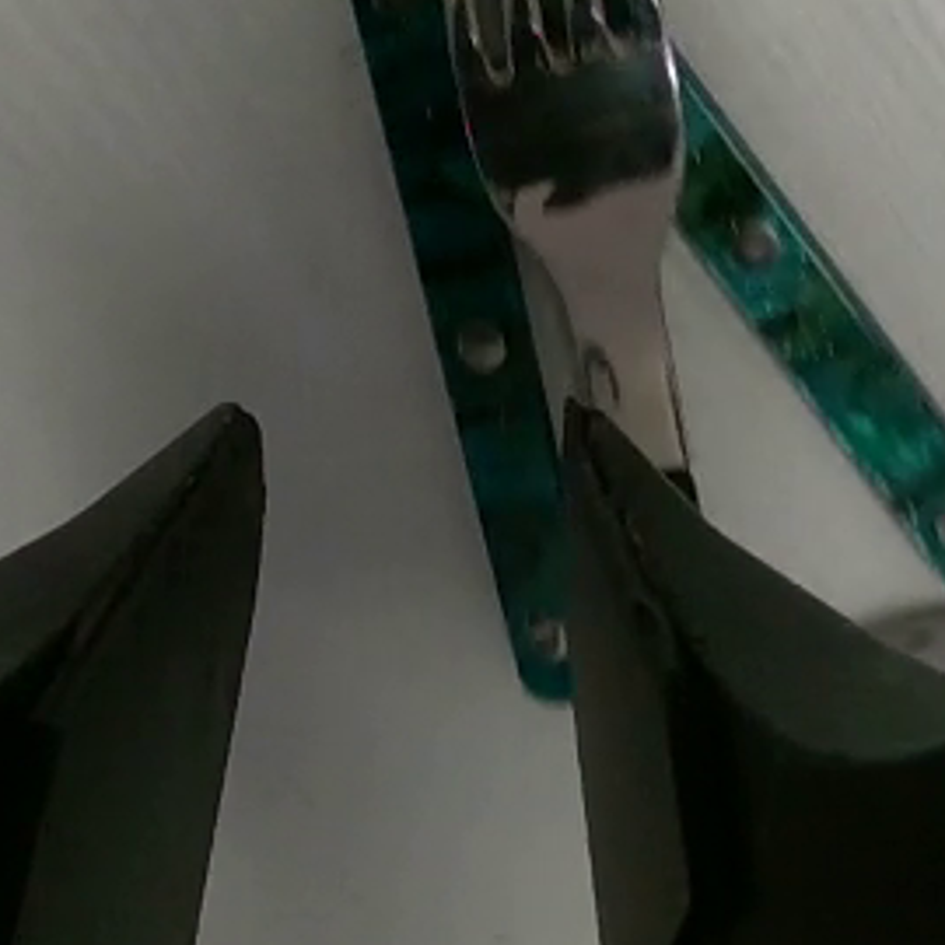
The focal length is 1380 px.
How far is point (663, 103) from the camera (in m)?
0.148
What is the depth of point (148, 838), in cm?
9.9
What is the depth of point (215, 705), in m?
0.123
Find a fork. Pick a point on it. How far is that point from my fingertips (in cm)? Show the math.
Where the fingertips would meet: pixel (408, 436), depth ≈ 14.9 cm
Fork: pixel (561, 54), depth ≈ 14.9 cm
Ahead = object depth - fingertip depth = 14.9 - 14.9 = 0.0 cm
Right of the fingertips ≈ 1.7 cm
Down from the fingertips ≈ -4.1 cm
Distance = √(ahead² + right² + down²) = √(0.0² + 1.7² + (-4.1)²) = 4.4 cm
